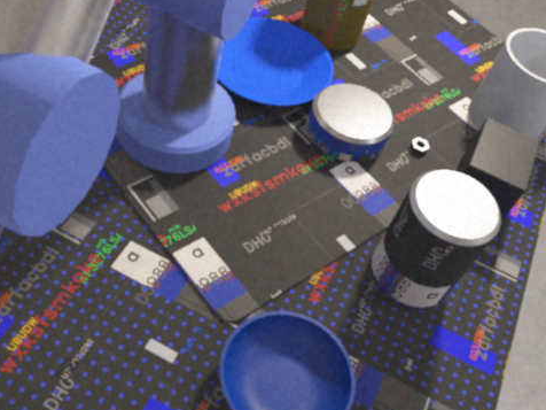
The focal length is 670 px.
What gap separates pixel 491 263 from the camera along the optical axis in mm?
647

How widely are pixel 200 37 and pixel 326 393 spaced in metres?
0.297

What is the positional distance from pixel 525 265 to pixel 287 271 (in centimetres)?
23.6

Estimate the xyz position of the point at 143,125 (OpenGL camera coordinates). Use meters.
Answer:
(-0.119, 0.073, -0.615)

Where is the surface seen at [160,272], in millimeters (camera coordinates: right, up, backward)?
(-96, -57, -569)

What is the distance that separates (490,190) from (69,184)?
0.426 metres

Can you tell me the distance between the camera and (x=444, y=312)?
60.2cm

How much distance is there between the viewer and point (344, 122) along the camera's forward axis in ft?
2.198

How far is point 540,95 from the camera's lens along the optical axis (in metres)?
0.688

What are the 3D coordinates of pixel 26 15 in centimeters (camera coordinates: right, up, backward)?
(-10.9, 8.4, -29.4)

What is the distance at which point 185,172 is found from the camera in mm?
636

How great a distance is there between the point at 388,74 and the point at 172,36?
0.329 meters

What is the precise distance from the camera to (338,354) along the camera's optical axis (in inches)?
20.96

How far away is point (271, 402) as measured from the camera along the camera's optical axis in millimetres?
516

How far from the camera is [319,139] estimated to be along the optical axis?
2.225 ft

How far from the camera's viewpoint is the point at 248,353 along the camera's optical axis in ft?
1.747
